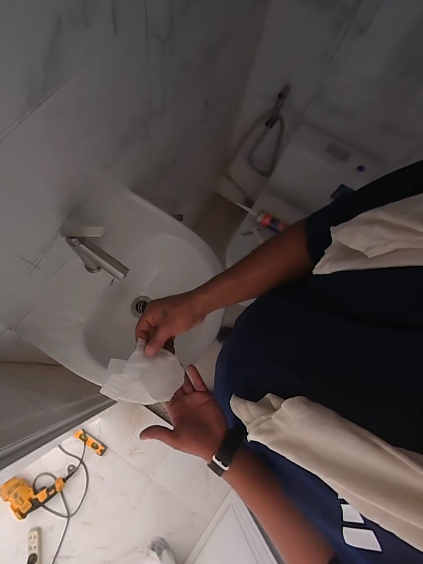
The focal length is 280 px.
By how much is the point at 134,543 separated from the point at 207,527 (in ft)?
1.06

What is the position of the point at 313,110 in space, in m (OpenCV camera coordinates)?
(0.355, -0.616, 1.055)

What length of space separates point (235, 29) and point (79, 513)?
6.337 feet

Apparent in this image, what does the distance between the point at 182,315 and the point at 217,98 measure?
1099 millimetres

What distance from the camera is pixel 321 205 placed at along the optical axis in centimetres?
122.9

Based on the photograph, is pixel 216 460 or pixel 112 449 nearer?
pixel 216 460

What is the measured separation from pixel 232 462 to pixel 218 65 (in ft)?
3.91

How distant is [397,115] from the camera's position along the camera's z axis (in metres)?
1.10

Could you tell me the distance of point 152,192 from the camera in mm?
1618

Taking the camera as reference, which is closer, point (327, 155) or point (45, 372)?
point (45, 372)

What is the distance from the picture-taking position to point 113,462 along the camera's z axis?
1232mm

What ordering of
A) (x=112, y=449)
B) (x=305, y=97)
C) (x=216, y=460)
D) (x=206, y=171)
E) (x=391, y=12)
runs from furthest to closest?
1. (x=206, y=171)
2. (x=112, y=449)
3. (x=305, y=97)
4. (x=391, y=12)
5. (x=216, y=460)

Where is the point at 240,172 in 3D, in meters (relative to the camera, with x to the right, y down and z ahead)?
(0.145, -0.606, 1.578)

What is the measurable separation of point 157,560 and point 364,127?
1.84 meters

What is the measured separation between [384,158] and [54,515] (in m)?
1.97

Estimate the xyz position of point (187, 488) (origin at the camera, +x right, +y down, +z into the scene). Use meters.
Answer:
(-0.123, 0.955, 1.271)

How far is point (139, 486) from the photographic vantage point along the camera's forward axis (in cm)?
122.7

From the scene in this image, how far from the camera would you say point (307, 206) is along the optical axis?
1.24 meters

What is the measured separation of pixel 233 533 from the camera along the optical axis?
4.034 feet

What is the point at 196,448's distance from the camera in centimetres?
42.8

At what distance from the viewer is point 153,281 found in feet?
2.42

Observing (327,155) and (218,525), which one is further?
(218,525)

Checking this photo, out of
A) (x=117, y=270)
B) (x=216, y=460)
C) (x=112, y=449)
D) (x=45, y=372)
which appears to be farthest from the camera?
(x=112, y=449)
